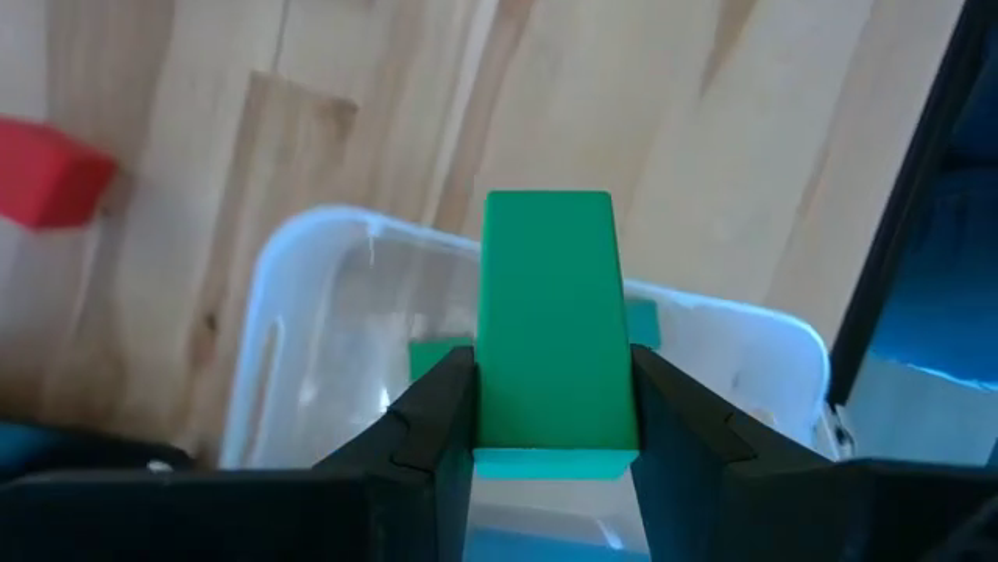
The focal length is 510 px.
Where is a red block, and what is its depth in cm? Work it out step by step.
Position in the image: (56, 174)
Opposite edges: (20, 224), (62, 135)
Size in the image = sqrt((62 - 20)^2 + (224 - 135)^2) = 98 px
Physical size ≈ 3.6 cm
Depth = focal length * physical size / size in the image = 510 * 3.6 / 98 = 18.7 cm
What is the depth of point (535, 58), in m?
0.23
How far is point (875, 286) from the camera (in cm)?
27.7
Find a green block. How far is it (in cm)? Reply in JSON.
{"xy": [552, 352], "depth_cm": 9.7}
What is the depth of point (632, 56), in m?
0.23
